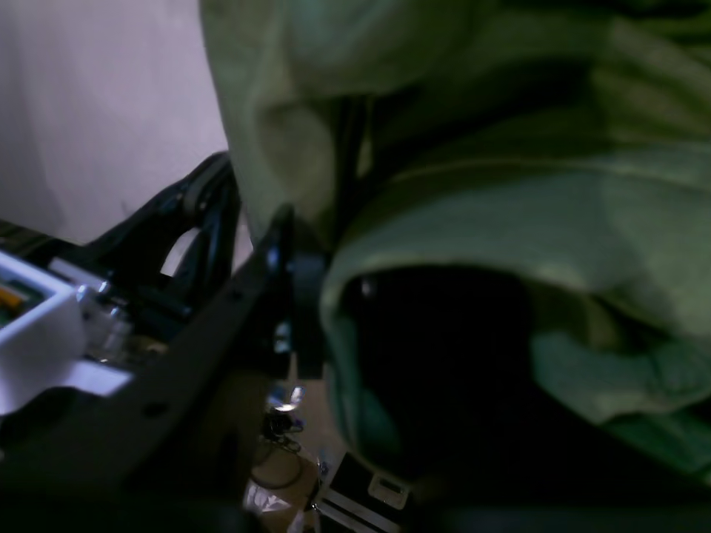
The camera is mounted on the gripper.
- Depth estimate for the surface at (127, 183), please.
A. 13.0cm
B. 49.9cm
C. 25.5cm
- C
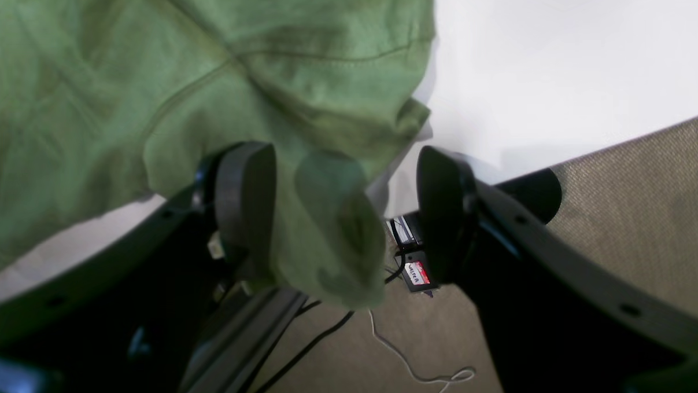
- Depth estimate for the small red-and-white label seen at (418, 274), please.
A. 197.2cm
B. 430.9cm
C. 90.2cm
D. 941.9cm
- C
